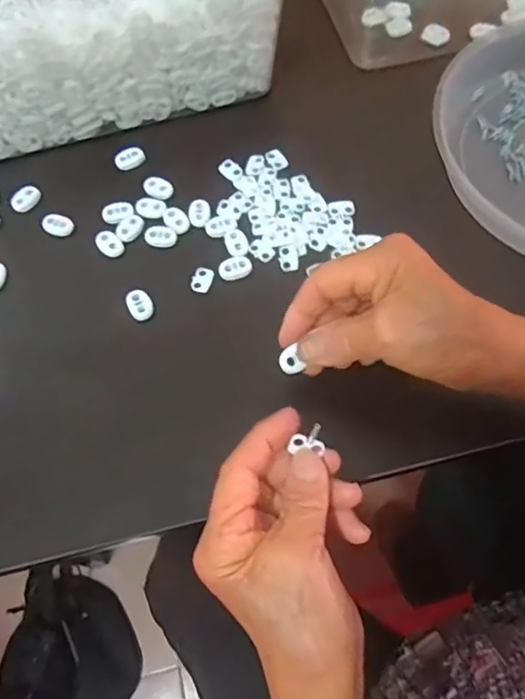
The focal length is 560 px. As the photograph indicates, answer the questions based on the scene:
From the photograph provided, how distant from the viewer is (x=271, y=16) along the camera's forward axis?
1.312 feet

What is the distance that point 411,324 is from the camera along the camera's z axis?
0.878ft

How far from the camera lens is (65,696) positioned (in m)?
0.920

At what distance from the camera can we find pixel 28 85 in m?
0.388

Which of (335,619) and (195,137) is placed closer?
(335,619)

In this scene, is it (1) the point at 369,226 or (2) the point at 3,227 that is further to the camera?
(1) the point at 369,226

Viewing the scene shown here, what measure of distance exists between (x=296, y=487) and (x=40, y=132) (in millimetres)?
336

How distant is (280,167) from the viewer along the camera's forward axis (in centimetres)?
42.6

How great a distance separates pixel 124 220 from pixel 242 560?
26.0cm

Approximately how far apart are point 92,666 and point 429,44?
1015 mm

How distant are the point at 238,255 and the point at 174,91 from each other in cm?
14.9

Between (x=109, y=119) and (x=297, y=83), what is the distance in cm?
15.8

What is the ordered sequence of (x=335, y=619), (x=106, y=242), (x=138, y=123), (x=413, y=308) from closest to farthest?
1. (x=335, y=619)
2. (x=413, y=308)
3. (x=106, y=242)
4. (x=138, y=123)

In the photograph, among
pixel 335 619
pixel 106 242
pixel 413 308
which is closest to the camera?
pixel 335 619

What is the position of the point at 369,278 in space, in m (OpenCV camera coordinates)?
(0.054, -0.036, 0.281)

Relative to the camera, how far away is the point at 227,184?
421 millimetres

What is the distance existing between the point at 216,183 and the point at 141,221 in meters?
0.065

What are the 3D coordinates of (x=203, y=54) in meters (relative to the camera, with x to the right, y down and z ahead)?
(-0.043, -0.218, 0.412)

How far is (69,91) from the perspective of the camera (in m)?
0.403

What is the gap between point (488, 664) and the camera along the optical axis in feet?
1.093

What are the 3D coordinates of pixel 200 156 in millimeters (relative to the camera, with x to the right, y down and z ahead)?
(-49, -153, 443)

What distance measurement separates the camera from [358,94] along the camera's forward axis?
0.463 metres
